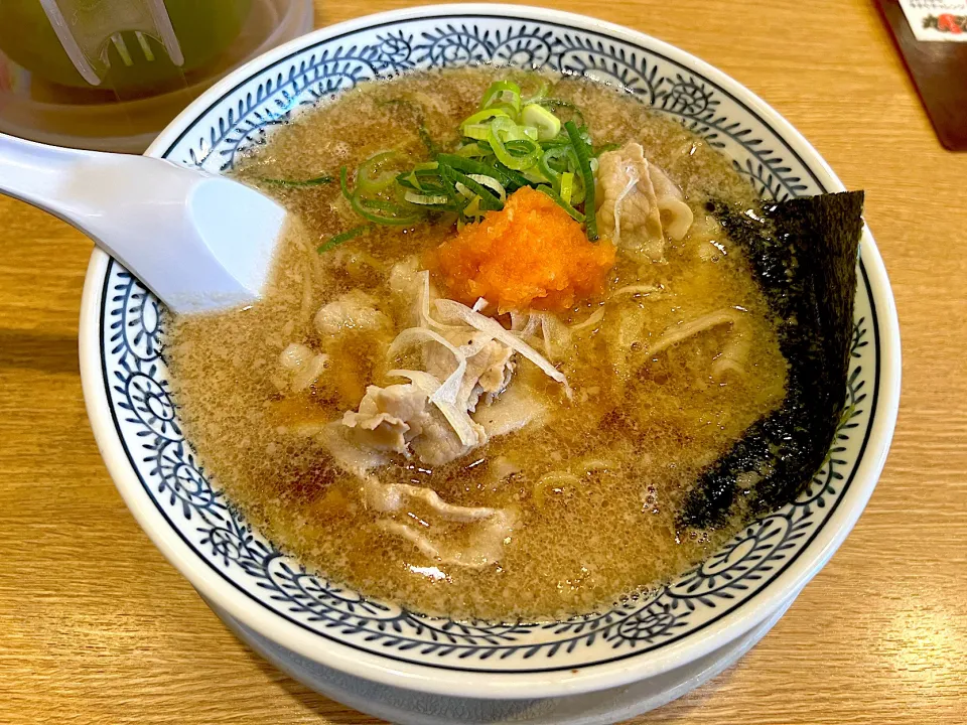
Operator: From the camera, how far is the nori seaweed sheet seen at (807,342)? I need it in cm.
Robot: 25.2 centimetres
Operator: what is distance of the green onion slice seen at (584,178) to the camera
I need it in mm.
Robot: 270 millimetres
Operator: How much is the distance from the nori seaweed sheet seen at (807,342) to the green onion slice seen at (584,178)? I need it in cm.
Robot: 7.5 centimetres
